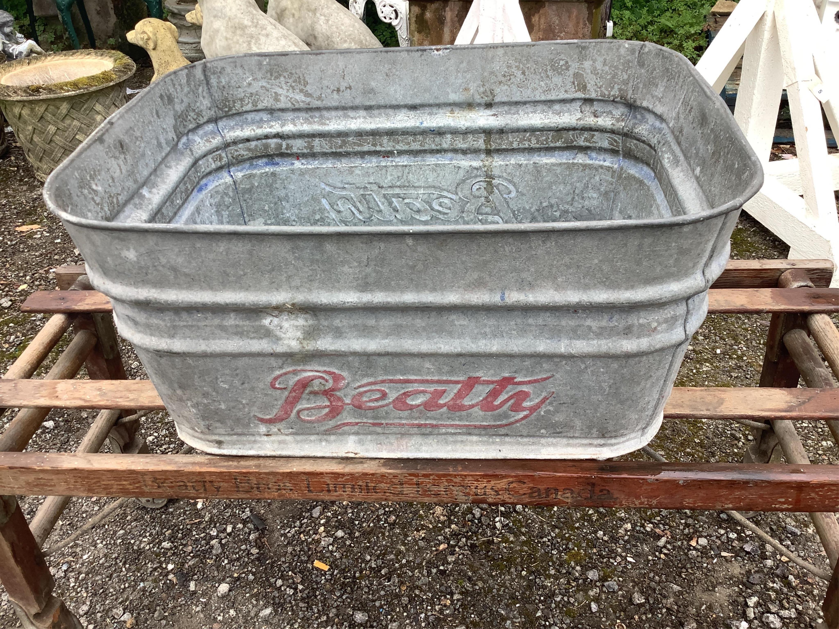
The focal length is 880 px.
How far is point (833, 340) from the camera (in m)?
1.097
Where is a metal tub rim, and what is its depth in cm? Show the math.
Location: (420, 231)
Endpoints: (48, 185), (753, 155)
Size in pixels = √((753 − 48)² + (185 − 155)²) = 706 px
Physical size ≈ 58.9 cm
Depth = focal length × physical size ÷ size in pixels = 880 × 58.9 ÷ 706 = 73.4 cm
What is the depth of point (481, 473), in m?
0.909
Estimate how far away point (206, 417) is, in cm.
88.9
